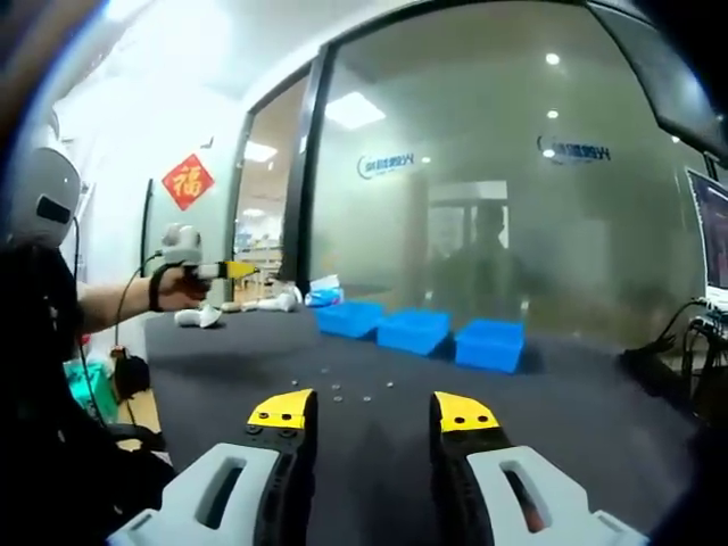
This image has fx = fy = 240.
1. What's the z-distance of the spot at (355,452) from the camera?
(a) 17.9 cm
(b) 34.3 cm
a
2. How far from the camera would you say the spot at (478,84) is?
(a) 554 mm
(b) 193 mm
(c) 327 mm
a
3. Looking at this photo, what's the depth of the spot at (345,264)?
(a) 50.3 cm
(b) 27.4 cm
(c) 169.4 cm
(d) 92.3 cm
d
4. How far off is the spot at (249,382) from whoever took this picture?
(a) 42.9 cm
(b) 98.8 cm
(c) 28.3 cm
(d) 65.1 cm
c
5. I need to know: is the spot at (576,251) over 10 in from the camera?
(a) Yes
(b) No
a
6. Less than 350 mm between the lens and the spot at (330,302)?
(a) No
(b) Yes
a
